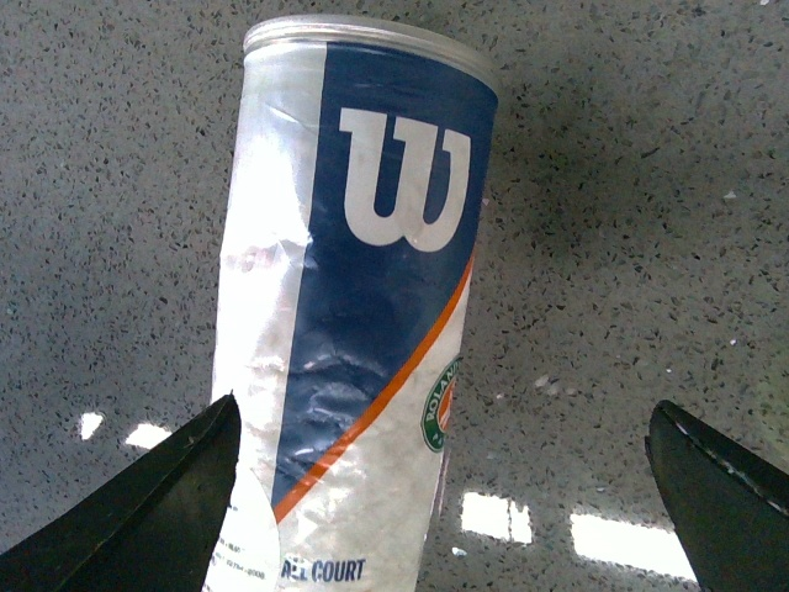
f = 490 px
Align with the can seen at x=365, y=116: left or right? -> To grasp the can seen at x=365, y=116, the jaws have to slide left.
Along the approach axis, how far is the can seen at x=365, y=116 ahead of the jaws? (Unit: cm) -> Counting only the direction the gripper points, the can seen at x=365, y=116 is ahead of the jaw tips by 4.3 centimeters.
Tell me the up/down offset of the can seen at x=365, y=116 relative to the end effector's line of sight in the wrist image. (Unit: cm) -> The vertical component of the can seen at x=365, y=116's offset from the gripper axis, in the wrist image, is 5.0 centimeters up.
